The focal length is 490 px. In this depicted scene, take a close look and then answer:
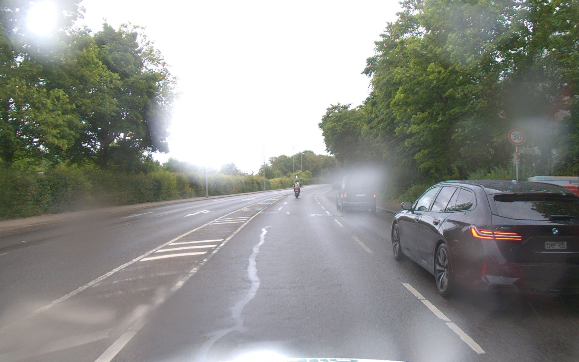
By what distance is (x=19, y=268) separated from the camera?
8.14 meters

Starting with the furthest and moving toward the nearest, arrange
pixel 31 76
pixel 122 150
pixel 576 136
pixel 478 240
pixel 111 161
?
pixel 122 150 > pixel 111 161 > pixel 31 76 > pixel 576 136 > pixel 478 240

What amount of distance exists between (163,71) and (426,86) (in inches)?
900

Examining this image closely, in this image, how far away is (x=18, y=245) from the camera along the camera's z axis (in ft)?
37.7

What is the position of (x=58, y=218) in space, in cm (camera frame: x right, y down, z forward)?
(-964, 156, 1992)

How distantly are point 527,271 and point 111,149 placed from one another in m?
32.9

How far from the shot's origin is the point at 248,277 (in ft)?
23.3

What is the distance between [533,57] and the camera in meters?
21.0

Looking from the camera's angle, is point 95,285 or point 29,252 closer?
point 95,285

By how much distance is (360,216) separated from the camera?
1933 centimetres

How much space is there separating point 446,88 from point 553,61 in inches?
183

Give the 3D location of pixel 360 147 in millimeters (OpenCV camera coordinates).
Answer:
(6905, -3041, 50900)

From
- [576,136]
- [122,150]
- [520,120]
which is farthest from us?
[122,150]

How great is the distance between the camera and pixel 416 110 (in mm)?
22691

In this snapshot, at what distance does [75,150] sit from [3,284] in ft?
93.0

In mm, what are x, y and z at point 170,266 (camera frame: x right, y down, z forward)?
(-2004, 1361, 7898)

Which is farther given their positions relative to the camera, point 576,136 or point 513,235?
point 576,136

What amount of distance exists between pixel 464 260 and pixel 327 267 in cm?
266

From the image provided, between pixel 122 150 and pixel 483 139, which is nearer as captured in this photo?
pixel 483 139

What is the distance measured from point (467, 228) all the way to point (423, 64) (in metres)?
18.0

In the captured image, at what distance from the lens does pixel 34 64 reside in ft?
70.1

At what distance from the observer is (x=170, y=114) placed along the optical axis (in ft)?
114

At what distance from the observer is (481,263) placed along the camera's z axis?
518 cm
